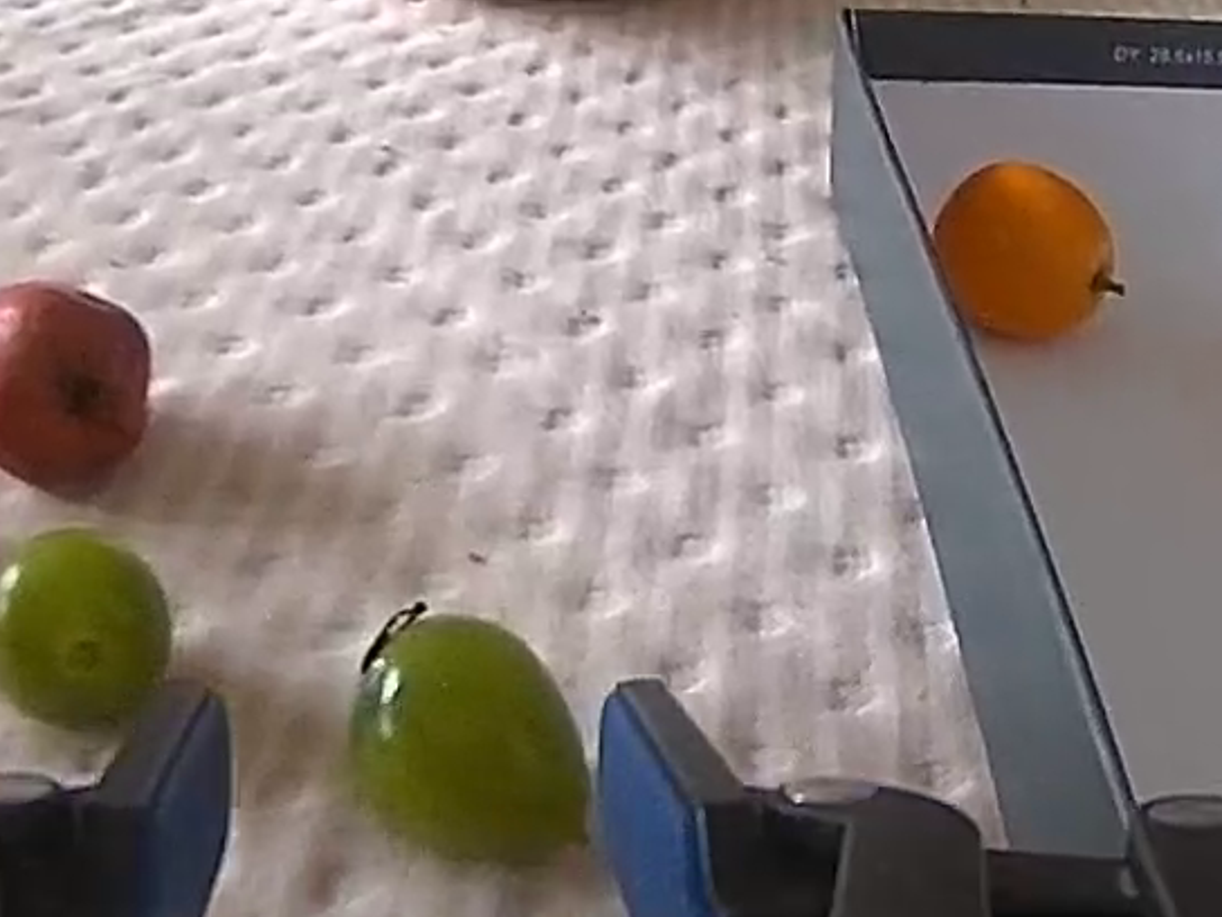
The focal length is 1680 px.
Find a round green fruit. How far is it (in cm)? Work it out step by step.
Pixel: (73, 623)
Endpoints: (37, 722), (119, 542)
Size in pixels = √((119 − 37)² + (722 − 542)²) = 198 px
True size ≈ 2.7 cm
Distance = focal length × true size / size in pixels = 1680 × 2.7 / 198 = 22.9 cm
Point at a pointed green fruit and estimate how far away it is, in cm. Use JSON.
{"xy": [466, 769], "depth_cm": 19.5}
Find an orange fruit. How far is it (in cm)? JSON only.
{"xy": [1020, 252], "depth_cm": 28.6}
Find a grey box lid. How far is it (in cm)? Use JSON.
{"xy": [971, 416], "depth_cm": 21.8}
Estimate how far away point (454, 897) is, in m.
0.20
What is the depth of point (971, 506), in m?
0.22
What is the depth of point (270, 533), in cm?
26.3
